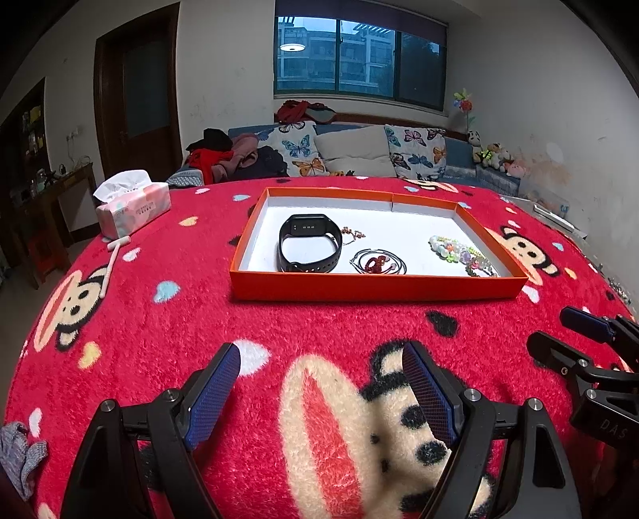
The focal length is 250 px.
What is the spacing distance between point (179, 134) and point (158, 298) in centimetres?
205.2

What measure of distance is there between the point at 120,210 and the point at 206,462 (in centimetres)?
35.5

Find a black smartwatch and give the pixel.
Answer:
[310, 248]

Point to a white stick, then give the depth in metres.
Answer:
(113,256), 0.249 metres

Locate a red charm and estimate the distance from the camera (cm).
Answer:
(378, 264), 24.8 cm

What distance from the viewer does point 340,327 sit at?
0.186m

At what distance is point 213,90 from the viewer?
54.54 inches

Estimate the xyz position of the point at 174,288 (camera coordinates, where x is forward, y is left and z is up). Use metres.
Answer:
(0.213, 0.145, -0.011)

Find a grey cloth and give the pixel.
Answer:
[20,455]

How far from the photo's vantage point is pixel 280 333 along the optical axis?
0.179 metres

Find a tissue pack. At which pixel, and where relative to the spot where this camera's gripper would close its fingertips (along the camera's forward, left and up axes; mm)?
(134, 208), offset (161, 291, 143)

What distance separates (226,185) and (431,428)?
0.515 m

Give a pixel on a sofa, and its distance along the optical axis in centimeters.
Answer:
(460, 153), 187.1 centimeters

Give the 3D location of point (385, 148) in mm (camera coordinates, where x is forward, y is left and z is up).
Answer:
(1701, -516, 1022)

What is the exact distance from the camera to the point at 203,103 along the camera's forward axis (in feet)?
4.679

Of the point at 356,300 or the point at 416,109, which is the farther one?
the point at 416,109

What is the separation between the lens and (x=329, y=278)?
0.187 metres

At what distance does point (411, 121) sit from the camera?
2.262 meters

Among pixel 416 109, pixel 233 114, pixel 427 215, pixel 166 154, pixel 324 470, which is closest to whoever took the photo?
pixel 324 470

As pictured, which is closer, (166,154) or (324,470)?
(324,470)

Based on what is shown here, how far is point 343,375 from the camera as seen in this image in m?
0.153

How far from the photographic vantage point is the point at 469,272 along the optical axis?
0.245m

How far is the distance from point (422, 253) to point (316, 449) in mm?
235
